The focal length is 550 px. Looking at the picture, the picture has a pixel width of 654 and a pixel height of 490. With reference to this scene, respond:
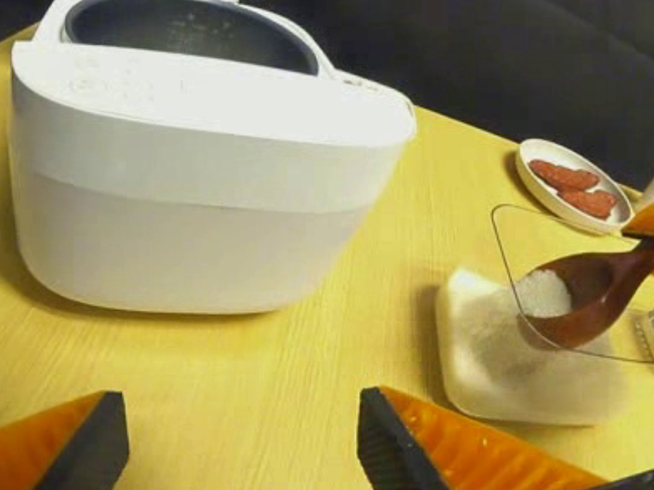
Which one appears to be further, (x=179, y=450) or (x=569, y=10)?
(x=569, y=10)

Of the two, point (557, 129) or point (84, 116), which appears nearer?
point (84, 116)

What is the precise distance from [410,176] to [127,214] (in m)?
0.431

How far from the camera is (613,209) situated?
2.397ft

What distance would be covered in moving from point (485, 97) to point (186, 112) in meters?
0.743

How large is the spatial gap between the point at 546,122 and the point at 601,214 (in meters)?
0.268

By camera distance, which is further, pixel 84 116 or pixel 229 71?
pixel 229 71

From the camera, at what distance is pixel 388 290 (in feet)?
1.550

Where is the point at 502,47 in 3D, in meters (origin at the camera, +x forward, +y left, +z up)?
(0.792, -0.302, 0.351)

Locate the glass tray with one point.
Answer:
(561, 229)

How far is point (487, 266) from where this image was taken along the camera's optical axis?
551 mm

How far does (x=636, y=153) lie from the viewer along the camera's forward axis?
915 mm

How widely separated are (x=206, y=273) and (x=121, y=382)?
99 mm

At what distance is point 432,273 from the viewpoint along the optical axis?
511 millimetres

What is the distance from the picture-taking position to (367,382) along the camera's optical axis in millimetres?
387

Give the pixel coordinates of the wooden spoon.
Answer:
(592, 290)

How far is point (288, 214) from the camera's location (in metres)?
0.288

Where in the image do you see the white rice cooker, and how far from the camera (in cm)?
(199, 163), 24.3 cm

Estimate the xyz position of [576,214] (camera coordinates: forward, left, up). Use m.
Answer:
(0.660, -0.335, 0.032)

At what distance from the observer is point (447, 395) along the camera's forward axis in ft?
1.318
